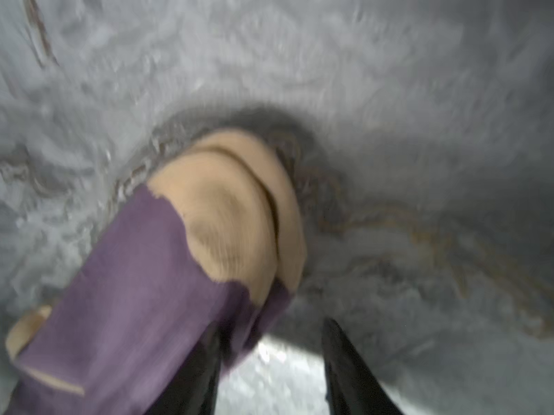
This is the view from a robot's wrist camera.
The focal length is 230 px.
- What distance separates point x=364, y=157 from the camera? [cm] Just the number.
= 8.6
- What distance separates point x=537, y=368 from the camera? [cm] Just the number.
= 8.1
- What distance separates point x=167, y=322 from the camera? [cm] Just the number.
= 10.6
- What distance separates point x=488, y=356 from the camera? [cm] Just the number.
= 8.4
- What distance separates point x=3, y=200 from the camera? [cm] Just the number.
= 14.2
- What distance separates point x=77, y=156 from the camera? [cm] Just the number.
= 12.2
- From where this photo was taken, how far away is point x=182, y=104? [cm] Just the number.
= 10.3
